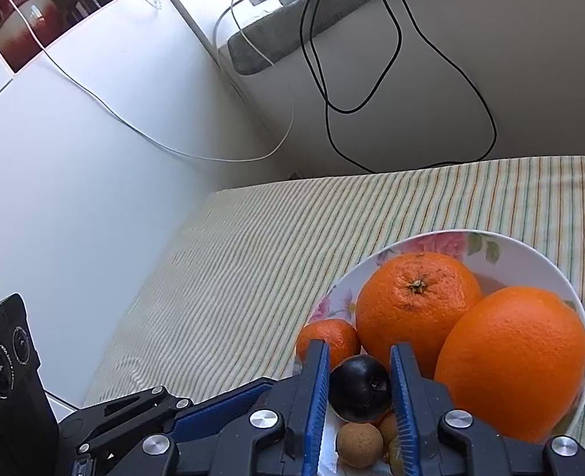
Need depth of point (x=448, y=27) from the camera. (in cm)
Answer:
Point (x=448, y=27) sits about 35.7 centimetres away.
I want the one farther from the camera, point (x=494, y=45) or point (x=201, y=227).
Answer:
Point (x=201, y=227) is more distant.
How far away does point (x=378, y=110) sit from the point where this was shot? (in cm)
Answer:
I'd say 51.4 centimetres.
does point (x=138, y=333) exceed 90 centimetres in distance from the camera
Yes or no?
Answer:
no
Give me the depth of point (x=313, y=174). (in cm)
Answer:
It's roughly 71.1 centimetres from the lens.
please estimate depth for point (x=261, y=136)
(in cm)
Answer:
About 70.0 centimetres.
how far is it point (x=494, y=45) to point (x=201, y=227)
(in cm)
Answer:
Straight line: 48.0 centimetres.
